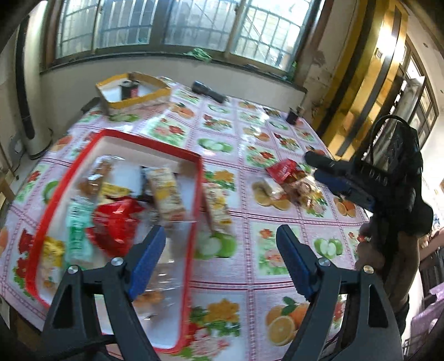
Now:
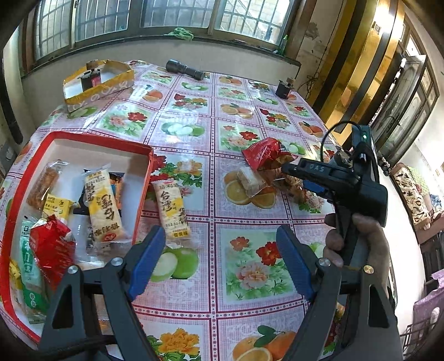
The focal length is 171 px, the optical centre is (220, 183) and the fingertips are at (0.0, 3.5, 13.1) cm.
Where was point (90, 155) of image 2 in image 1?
[140, 155]
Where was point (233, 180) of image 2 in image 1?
[259, 188]
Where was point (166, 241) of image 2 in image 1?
[214, 227]
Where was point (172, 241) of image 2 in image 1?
[219, 227]
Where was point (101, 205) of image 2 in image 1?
[169, 193]
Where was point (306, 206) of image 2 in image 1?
[312, 211]
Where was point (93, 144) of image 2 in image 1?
[146, 146]
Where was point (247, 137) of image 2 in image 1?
[266, 156]
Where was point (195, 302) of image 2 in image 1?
[235, 276]
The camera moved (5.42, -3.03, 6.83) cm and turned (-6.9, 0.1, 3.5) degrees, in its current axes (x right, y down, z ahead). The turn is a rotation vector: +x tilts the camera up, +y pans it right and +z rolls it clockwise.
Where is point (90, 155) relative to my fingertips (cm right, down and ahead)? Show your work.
Same point in image 1: (140, 155)
Lens distortion: too large to triangulate
Estimated depth ≈ 19.3 cm
Right of the camera ≈ -18.8 cm
Down from the camera ≈ -4.1 cm
From the fingertips = (right, down, depth) − fingertips = (-18.8, -4.1, 19.3) − (0.0, 3.5, 13.1) = (-18.8, -7.6, 6.2) cm
Between the fingers? no
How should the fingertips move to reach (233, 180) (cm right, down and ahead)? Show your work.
Same point in image 1: (259, 188)
Lens distortion: small
Without the rotation = (259, 188) rotated by (6.9, -0.1, -3.5) degrees = (258, 165)
Shift in x = 258 − 233 = 25 px
Pixels from centre = 258 − 220 = 38 px
Depth = (focal length × move right − pixels from centre × move ahead) ÷ shift = (171 × 5.42 − 38 × 6.83) ÷ 25 = (926.82 − 259.54) ÷ 25 = 667.28 ÷ 25 = 26.7 cm
Right of the camera = (x − centre x) × depth ÷ focal length = (233 − 220) × 26.7 ÷ 171 = 2.0 cm
Down from the camera = (y − centre y) × depth ÷ focal length = (180 − 183) × 26.7 ÷ 171 = -0.5 cm
From the fingertips = (right, down, depth) − fingertips = (2.0, -0.5, 26.7) − (0.0, 3.5, 13.1) = (2.0, -4.0, 13.6) cm
Between the fingers? no
